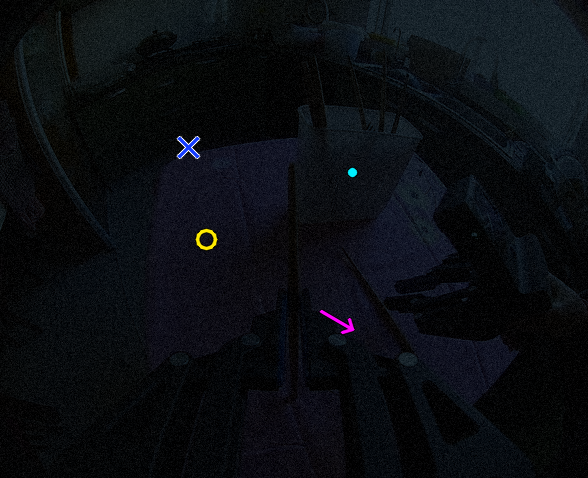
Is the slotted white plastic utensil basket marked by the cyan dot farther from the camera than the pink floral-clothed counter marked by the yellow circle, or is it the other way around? pink floral-clothed counter
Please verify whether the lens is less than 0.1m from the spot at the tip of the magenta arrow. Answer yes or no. no
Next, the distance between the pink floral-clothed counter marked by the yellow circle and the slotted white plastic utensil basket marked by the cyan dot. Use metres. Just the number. 0.213
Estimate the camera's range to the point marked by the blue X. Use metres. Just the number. 1.547
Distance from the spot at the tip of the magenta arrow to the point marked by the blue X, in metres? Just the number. 1.786
